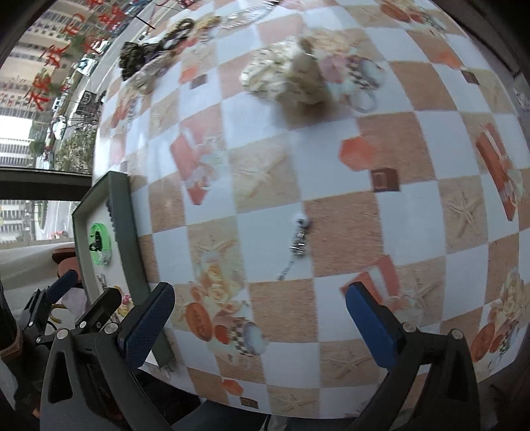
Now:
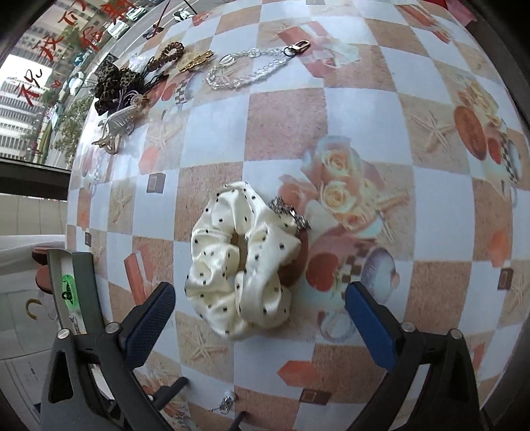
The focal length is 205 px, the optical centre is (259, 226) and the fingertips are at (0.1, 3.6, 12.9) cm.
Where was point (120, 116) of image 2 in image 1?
[153, 64]
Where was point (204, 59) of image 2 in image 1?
[215, 20]
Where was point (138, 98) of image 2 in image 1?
[166, 52]
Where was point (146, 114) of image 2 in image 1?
[177, 58]
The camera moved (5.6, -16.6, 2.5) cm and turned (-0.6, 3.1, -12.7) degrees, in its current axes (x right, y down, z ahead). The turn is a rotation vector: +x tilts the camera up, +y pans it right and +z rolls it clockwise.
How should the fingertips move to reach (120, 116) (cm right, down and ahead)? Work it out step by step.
In image 1: (153, 64)
Lens distortion: too large to triangulate
Estimated depth ≈ 19.3 cm
Right of the camera ≈ -18.4 cm
Down from the camera ≈ -14.6 cm
Offset = (right, down, depth) - fingertips = (-18.4, -14.6, 19.3) - (0.1, 3.6, 12.9) = (-18.5, -18.2, 6.4) cm
Between the fingers? no
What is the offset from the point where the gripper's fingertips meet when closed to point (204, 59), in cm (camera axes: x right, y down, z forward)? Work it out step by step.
In image 1: (215, 20)
Lens distortion: too large to triangulate
Estimated depth ≈ 16.9 cm
Right of the camera ≈ -6.3 cm
Down from the camera ≈ -19.1 cm
Offset = (right, down, depth) - fingertips = (-6.3, -19.1, 16.9) - (0.1, 3.6, 12.9) = (-6.4, -22.7, 4.0) cm
Between the fingers? no
